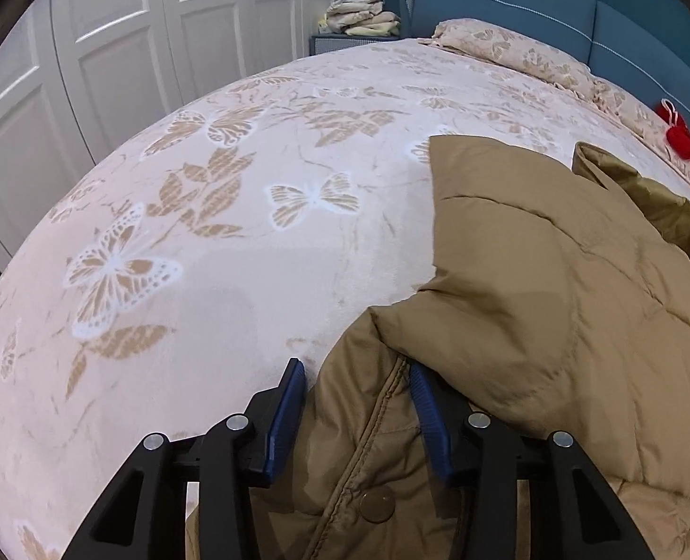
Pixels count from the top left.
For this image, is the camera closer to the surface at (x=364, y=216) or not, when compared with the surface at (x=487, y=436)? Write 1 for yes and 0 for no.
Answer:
0
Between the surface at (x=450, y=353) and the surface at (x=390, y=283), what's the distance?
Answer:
2.7 inches
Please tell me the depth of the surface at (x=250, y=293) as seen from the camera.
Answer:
5.7 inches
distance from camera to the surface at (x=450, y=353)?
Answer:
3.5 inches
